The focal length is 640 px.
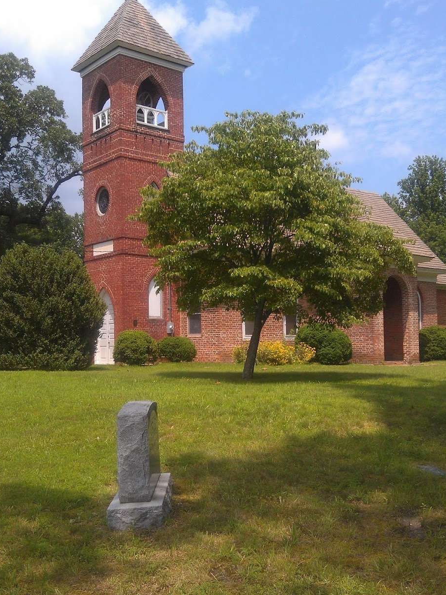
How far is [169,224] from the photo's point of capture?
15252 mm

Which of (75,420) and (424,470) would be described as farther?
(75,420)

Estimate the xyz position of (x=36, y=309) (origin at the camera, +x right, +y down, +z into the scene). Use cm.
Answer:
(-557, 36, 1898)

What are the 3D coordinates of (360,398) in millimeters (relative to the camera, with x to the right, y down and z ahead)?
(2450, 1790, 11395)

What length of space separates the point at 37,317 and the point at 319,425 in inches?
465

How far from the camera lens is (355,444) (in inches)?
340

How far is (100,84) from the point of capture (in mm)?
28815

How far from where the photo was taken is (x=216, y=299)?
1477 centimetres

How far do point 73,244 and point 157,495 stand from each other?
3276cm

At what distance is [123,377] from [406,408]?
7.65 meters

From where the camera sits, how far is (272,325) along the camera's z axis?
25229 millimetres

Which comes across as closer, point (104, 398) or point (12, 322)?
point (104, 398)

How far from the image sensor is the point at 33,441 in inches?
344

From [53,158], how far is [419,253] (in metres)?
19.1

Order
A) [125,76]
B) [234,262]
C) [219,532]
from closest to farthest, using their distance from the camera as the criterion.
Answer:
[219,532] → [234,262] → [125,76]

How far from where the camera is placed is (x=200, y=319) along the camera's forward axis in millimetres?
26862

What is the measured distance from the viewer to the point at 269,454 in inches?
323

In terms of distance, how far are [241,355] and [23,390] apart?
12.2m

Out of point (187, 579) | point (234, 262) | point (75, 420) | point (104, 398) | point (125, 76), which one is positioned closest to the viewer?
point (187, 579)

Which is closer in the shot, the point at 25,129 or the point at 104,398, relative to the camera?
the point at 104,398

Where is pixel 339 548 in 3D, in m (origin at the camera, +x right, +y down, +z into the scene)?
(0.98, 2.10, 5.39)

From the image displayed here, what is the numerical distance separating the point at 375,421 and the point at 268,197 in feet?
18.1

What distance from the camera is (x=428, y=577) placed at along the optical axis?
4.81 meters
